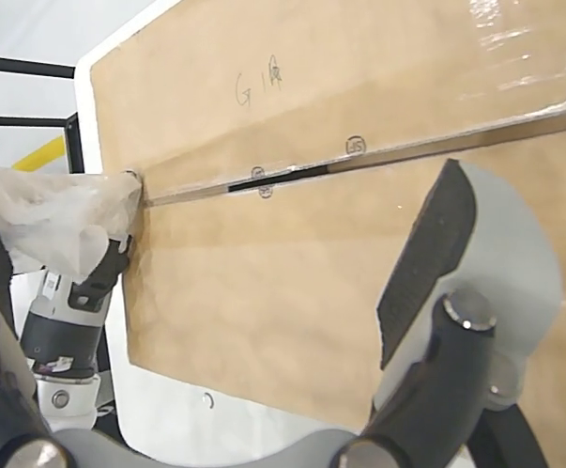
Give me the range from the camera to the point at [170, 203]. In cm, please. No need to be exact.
Looks like 28 centimetres.

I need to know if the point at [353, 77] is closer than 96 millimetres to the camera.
no

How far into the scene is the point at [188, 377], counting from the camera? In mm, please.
I'd say 300 millimetres.

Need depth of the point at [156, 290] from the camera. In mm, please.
309 millimetres from the camera.

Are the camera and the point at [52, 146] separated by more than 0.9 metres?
yes

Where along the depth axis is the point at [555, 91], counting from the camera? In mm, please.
The depth is 145 millimetres.

